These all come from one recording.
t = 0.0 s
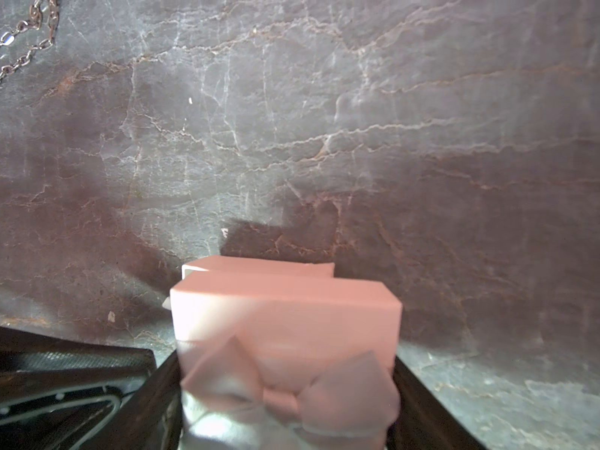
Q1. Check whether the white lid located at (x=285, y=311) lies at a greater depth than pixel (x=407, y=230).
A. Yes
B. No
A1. B

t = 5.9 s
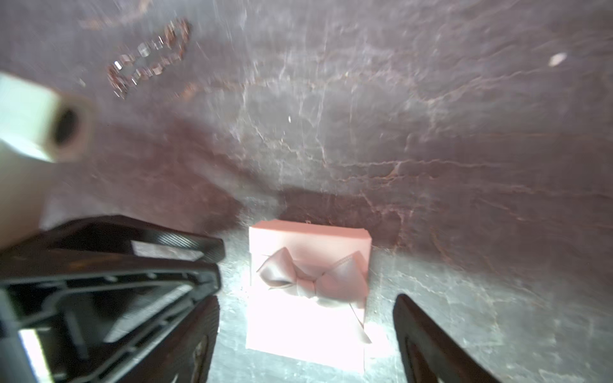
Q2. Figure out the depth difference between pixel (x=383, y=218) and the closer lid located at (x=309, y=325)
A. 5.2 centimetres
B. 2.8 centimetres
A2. B

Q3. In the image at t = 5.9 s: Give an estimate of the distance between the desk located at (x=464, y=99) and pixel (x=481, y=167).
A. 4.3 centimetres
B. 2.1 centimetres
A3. A

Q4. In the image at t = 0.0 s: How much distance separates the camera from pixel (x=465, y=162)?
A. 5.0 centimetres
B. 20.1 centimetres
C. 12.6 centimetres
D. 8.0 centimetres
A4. C

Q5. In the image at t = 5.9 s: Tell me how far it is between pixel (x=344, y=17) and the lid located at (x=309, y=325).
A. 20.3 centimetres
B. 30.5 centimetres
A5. A

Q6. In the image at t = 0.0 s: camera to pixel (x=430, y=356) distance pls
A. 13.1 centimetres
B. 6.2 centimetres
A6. A

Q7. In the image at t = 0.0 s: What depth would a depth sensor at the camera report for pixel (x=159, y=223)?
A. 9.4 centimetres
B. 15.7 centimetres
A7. B

